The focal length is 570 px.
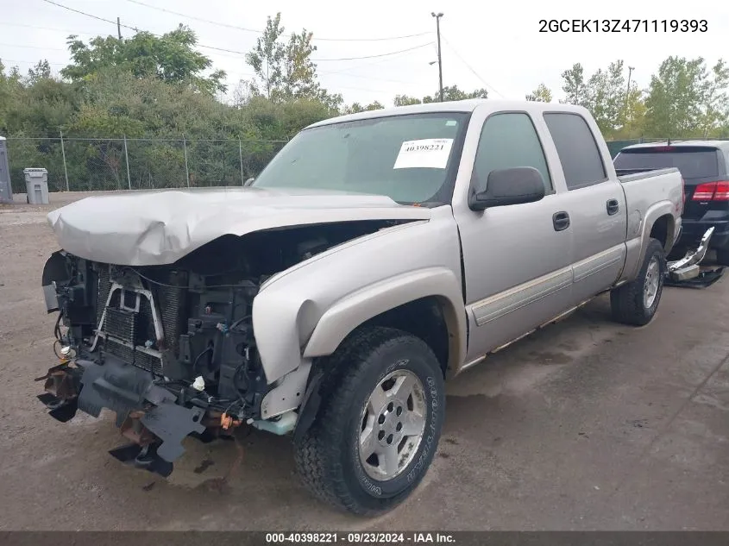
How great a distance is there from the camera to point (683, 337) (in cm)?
518

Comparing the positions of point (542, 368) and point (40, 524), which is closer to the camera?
point (40, 524)

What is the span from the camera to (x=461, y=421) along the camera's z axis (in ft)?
12.0

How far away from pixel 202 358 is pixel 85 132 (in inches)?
957

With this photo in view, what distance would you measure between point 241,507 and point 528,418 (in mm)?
1879

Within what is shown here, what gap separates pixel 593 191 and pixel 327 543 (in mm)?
3121

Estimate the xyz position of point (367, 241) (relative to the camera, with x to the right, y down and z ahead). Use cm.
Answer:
(2, -14, 259)

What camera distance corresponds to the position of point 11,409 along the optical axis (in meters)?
3.85

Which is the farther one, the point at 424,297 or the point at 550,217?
the point at 550,217

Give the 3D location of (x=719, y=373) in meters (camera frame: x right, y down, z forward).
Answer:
(2.70, 0.76, 4.35)

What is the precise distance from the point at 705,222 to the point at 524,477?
5577mm

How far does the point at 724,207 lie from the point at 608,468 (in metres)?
5.39

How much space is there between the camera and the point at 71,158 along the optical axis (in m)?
21.8

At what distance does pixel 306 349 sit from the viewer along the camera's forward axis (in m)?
2.25

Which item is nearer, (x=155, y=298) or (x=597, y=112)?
(x=155, y=298)

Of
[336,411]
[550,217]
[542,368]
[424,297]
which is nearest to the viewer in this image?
[336,411]

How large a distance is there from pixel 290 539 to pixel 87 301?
1605mm

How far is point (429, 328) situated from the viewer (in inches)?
123

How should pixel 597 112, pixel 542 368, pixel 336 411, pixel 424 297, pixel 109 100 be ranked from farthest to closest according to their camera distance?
pixel 597 112 > pixel 109 100 > pixel 542 368 > pixel 424 297 > pixel 336 411

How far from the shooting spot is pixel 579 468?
3.07m

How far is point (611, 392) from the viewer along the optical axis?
404 centimetres

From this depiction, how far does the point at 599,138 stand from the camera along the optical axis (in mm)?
4695

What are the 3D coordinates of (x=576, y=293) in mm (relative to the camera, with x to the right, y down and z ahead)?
(1538, 150, 4141)
